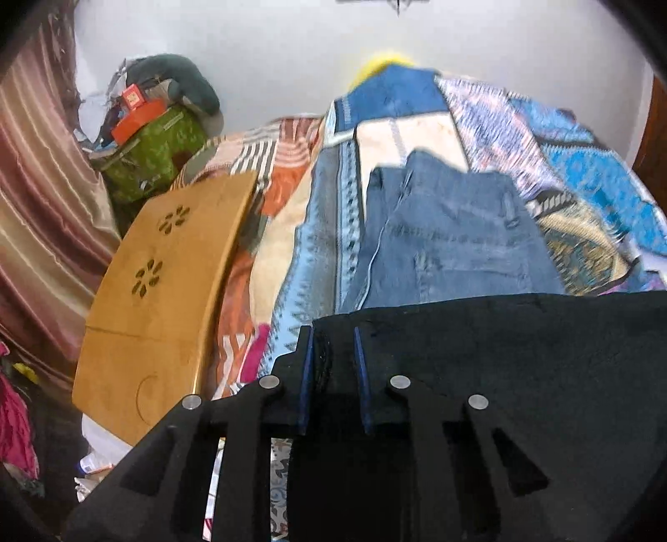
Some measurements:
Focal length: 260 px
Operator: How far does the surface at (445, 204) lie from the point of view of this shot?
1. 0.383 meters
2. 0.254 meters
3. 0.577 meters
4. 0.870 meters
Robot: 2
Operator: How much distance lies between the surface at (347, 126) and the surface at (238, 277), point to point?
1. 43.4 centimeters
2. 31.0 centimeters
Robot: 2
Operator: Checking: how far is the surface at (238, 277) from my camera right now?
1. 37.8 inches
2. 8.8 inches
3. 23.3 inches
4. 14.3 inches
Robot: 4
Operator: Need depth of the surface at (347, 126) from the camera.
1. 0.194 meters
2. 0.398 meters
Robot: 2
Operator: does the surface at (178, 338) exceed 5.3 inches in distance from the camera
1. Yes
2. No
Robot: 1
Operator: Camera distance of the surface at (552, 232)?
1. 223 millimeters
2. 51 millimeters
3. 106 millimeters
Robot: 1
